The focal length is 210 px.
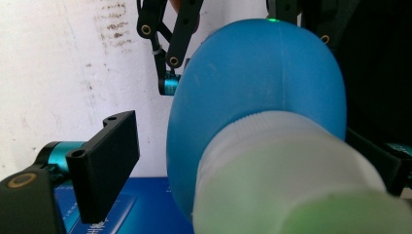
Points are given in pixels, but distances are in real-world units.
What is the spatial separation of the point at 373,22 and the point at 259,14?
0.563ft

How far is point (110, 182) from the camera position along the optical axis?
0.08 meters

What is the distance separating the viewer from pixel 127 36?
0.28 m

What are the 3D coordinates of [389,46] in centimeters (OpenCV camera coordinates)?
(24.6, -9.5, 28.2)

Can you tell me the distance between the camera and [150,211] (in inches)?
10.97

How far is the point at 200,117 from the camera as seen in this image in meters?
0.07

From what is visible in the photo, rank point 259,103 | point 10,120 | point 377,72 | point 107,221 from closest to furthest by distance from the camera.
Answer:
point 259,103, point 107,221, point 377,72, point 10,120

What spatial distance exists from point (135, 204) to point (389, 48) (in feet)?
1.33

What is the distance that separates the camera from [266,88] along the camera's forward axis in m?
0.07

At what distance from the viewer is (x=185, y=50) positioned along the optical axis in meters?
0.12

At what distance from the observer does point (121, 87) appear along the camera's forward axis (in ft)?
0.99

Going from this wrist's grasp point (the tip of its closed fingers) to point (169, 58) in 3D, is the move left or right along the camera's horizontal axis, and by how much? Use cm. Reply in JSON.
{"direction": "left", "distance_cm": 3.1}

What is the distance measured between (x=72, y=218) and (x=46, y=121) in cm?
15.4

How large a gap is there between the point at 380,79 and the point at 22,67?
0.50m

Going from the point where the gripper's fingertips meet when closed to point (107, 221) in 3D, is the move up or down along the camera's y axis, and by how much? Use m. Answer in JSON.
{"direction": "down", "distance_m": 0.124}

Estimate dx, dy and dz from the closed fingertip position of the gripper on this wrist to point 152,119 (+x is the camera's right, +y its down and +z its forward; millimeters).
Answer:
(-91, -4, 203)

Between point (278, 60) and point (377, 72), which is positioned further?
point (377, 72)

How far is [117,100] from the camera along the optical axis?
0.31m

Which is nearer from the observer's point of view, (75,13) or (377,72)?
(75,13)

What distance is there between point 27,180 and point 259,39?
0.08 meters

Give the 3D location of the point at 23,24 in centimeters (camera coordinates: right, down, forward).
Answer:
(-24.1, -12.3, 27.7)

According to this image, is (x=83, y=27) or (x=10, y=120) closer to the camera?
(x=83, y=27)

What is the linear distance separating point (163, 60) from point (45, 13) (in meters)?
0.25

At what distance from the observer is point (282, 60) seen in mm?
68

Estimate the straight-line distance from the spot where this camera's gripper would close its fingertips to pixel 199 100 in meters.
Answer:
0.05

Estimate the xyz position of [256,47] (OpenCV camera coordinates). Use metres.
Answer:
(0.016, -0.022, 0.068)

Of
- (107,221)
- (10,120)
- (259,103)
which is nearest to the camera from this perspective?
(259,103)
